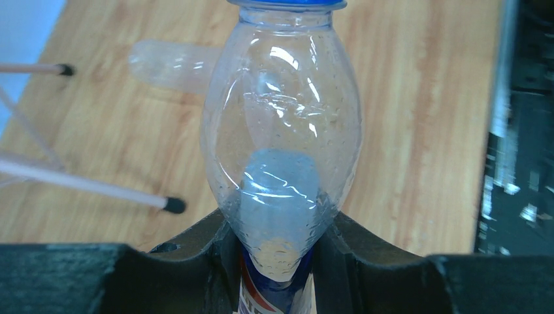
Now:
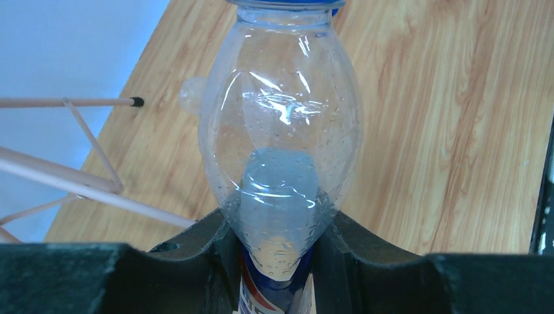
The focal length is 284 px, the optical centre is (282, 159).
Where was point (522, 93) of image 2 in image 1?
[469, 59]
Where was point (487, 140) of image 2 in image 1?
[444, 102]
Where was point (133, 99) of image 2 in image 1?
[62, 66]
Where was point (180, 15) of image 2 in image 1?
out of view
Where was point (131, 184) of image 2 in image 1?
[73, 165]
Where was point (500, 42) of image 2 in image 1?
[450, 13]
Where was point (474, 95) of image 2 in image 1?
[431, 61]
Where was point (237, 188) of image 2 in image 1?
moved
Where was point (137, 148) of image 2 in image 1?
[74, 124]
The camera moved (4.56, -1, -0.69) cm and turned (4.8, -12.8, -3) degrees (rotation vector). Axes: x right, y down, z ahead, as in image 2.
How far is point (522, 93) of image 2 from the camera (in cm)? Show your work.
Match in image 1: (469, 59)
Lens distortion: small
Without the rotation = (469, 59) rotated by (-4.8, 12.8, 3) degrees = (576, 81)
Parallax in x = 576 − 522 = 54 px
Pixels from centre = 576 − 282 = 294 px
Depth = (focal length × move right − pixels from centre × move ahead) ÷ parallax = (284 × 4.56 − 294 × (-0.69)) ÷ 54 = (1295.04 − (-202.86)) ÷ 54 = 1497.9 ÷ 54 = 27.7 cm
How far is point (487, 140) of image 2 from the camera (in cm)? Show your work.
Match in image 1: (444, 102)
Lens distortion: small
Without the rotation = (444, 102) rotated by (-4.8, 12.8, 3) degrees = (542, 130)
Parallax in x = 542 − 487 = 55 px
Pixels from centre = 542 − 282 = 260 px
Depth = (focal length × move right − pixels from centre × move ahead) ÷ parallax = (284 × 4.56 − 260 × (-0.69)) ÷ 55 = (1295.04 − (-179.4)) ÷ 55 = 1474.44 ÷ 55 = 26.8 cm
